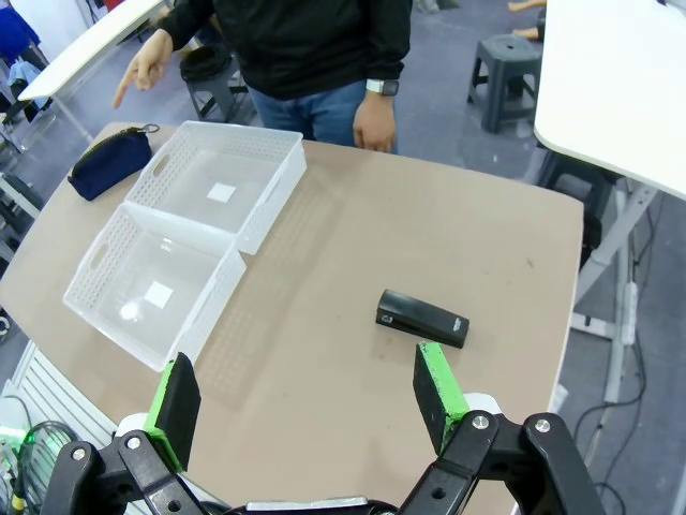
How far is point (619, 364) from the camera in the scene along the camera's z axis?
45.00 inches

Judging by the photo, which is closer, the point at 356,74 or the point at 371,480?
the point at 371,480

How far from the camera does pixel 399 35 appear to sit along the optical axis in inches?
24.32

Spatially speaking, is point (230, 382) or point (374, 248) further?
point (374, 248)

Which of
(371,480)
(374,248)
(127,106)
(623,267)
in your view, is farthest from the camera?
(127,106)

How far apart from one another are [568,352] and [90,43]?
250.4 centimetres

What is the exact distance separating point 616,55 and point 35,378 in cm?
168.3

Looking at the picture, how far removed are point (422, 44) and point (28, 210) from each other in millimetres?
2864

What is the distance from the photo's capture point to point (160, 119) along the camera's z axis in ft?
7.685

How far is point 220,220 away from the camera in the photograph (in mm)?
648

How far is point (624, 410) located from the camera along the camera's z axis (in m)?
1.084

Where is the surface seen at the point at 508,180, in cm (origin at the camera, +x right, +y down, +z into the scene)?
(26.5, -13.5, 57.9)

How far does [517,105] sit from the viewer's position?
180.7cm

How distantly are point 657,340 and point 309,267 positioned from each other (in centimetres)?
145.4

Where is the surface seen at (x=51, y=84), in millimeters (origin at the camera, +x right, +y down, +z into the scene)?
(-1316, -816, 1265)

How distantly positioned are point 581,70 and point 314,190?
67.0 cm

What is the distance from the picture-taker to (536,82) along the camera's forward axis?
154.3cm

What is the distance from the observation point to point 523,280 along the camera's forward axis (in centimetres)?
49.5

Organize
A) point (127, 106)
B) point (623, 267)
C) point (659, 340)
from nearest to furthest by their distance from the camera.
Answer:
point (659, 340), point (623, 267), point (127, 106)

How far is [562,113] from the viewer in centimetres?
63.3

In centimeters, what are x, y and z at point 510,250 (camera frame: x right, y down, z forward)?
(23.8, -2.1, 52.1)

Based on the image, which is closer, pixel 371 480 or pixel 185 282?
pixel 371 480

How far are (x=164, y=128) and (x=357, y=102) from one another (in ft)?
1.544
